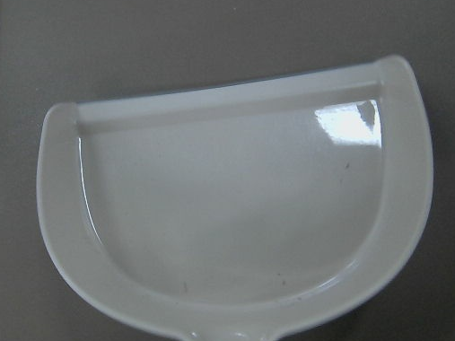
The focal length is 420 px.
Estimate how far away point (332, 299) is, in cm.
23.7
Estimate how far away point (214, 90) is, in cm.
28.8
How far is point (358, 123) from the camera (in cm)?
26.3
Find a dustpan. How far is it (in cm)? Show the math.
Pixel: (228, 217)
Opposite edges: (59, 271), (425, 219)
Apparent span = √((425 − 59)² + (271 − 219)²) = 370 px
True span ≈ 21.3 cm
Depth = focal length × true span ÷ apparent span = 420 × 21.3 ÷ 370 = 24.2 cm
